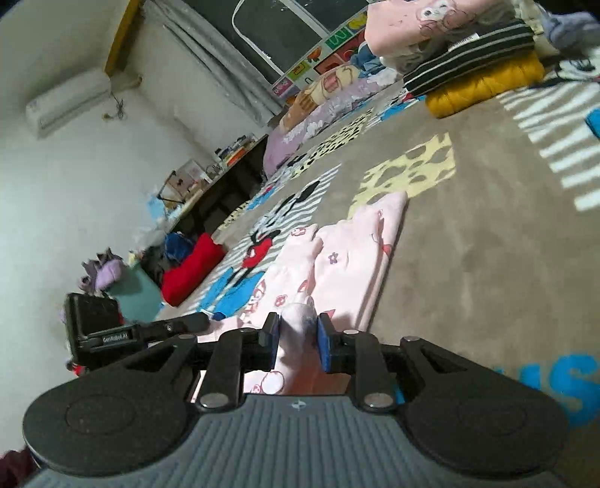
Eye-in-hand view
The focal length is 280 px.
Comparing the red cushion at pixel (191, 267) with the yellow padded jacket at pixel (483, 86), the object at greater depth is the red cushion.
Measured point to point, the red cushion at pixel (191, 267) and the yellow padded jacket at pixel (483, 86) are sixty-six centimetres apart.
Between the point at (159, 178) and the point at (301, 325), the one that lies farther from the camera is the point at (159, 178).
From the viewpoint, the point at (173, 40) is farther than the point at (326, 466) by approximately one hundred fifty-three centimetres.
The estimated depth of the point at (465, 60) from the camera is twenty-two centimetres.
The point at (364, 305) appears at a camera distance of eighteen centimetres.
